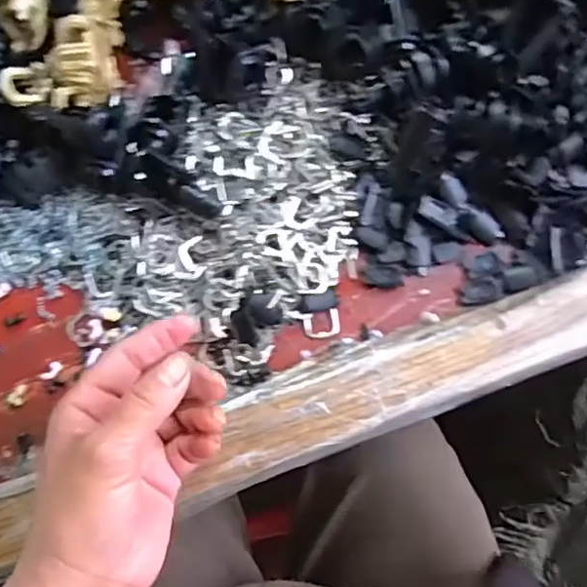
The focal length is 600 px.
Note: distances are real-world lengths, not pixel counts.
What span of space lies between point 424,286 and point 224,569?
0.871ft

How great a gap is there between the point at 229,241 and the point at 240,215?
0.017m

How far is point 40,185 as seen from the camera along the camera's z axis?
32.8 cm

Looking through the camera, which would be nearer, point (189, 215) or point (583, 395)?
point (189, 215)

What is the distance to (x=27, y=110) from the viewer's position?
33.7 centimetres

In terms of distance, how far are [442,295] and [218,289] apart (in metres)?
0.130

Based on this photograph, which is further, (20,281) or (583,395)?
(583,395)

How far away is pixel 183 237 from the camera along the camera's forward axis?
1.137 ft

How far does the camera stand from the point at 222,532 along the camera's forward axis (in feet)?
1.468

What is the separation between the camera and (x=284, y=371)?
0.333 metres

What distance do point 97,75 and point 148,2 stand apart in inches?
2.46

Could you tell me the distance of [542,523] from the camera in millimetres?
484

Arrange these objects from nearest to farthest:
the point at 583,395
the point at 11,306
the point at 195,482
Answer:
the point at 195,482 → the point at 11,306 → the point at 583,395

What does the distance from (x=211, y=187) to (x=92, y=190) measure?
6.8 centimetres

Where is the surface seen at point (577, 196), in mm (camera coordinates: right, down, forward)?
(159, -53, 359)

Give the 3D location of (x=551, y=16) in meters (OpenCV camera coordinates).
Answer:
(0.140, -0.150, 0.359)

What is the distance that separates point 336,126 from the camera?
36.3 centimetres

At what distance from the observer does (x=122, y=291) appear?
1.097 ft

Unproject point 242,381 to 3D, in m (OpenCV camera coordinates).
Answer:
(-0.029, 0.050, 0.331)

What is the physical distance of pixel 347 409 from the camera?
0.323 meters

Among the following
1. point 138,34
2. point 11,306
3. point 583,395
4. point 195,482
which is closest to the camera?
point 195,482

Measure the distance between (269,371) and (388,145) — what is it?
0.149 m

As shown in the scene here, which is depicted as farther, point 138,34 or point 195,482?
point 138,34
